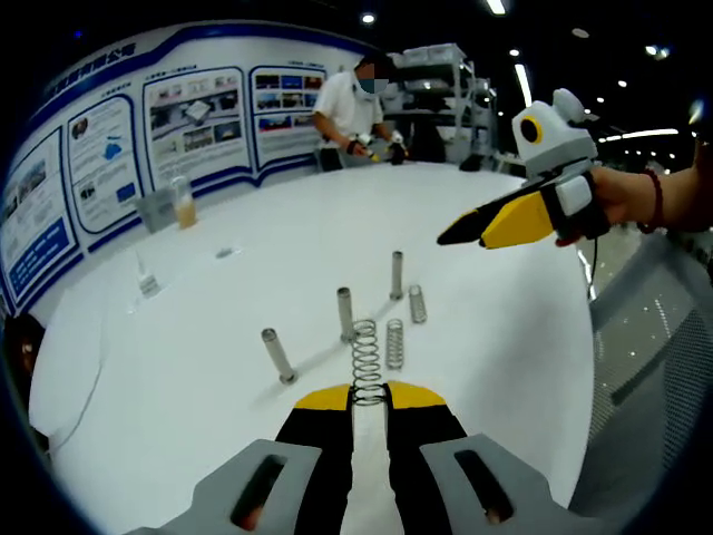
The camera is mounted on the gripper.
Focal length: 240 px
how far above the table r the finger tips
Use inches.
2.5
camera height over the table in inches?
6.9
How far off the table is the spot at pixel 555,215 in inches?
5.6
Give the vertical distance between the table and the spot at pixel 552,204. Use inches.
5.8
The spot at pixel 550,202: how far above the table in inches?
5.9
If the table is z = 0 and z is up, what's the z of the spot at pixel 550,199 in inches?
6.0
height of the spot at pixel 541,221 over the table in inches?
5.4
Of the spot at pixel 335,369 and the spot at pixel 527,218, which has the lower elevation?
spot at pixel 335,369
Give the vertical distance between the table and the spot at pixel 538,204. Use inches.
5.8
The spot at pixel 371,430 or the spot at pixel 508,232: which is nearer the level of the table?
spot at pixel 371,430
